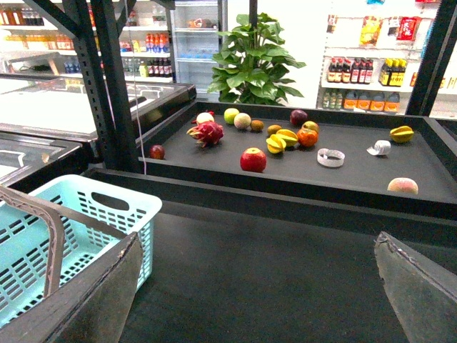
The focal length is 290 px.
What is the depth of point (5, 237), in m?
0.518
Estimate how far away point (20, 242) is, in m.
0.536
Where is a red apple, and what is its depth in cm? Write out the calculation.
Location: (253, 161)
Endpoints: (241, 157), (266, 161)
Apparent span = sqrt((266 - 241)^2 + (161 - 157)^2) = 25 px
Physical span: about 8.7 cm
Depth = focal length * physical span / apparent span = 290 * 8.7 / 25 = 100.9 cm
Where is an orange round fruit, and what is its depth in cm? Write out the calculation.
Location: (308, 137)
Endpoints: (298, 137), (318, 137)
Apparent span = 318 - 298 = 20 px
Physical span: about 8.1 cm
Depth = focal length * physical span / apparent span = 290 * 8.1 / 20 = 117.5 cm
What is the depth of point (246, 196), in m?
0.780
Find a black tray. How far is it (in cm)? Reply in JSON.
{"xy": [425, 160], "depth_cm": 105.6}
